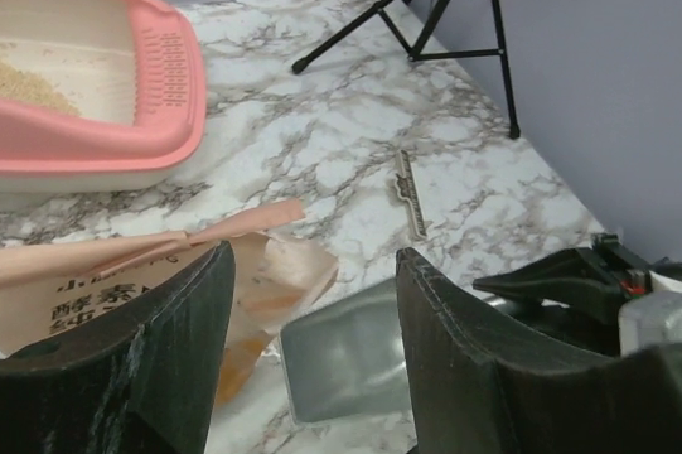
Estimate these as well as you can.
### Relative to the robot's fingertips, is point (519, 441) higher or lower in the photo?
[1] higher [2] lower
[2] lower

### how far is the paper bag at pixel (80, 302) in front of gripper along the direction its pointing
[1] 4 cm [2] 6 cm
[2] 6 cm

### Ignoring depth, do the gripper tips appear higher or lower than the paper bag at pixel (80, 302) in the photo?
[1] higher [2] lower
[1] higher

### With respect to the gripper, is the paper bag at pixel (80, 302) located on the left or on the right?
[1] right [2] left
[2] left

